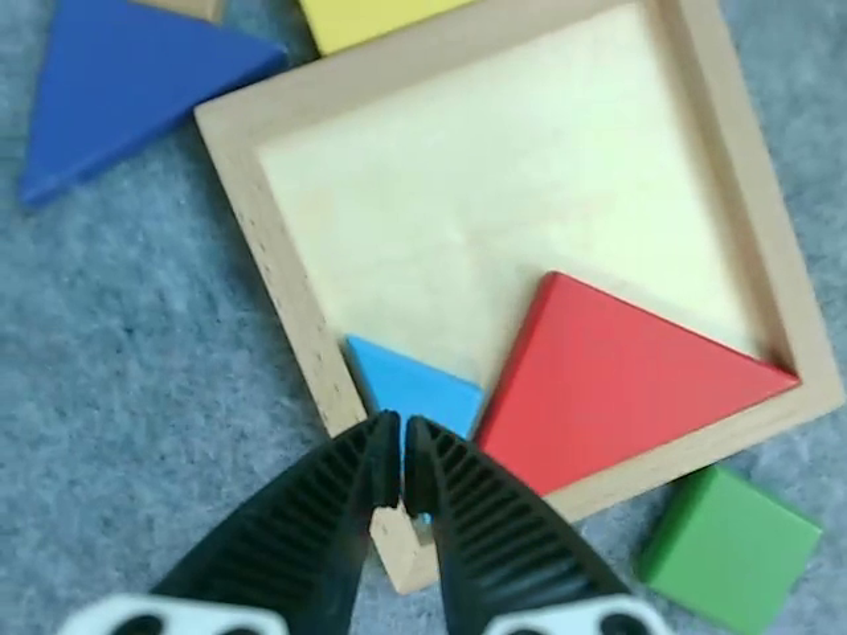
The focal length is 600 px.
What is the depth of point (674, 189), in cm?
14.8
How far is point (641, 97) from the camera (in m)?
0.146
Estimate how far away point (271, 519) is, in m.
0.091
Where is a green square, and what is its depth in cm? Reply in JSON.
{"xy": [728, 545], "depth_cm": 14.9}
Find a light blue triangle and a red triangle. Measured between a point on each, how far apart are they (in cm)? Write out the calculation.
Light blue triangle: pixel (413, 384), depth ≈ 14.0 cm
Red triangle: pixel (609, 377), depth ≈ 14.2 cm
Offset in the image plane ≈ 4.7 cm
Depth offset = 14.2 - 14.0 = 0.2 cm
Distance = √(offset in the image plane² + depth offset²) = √(4.7² + 0.2²) = 4.7 cm
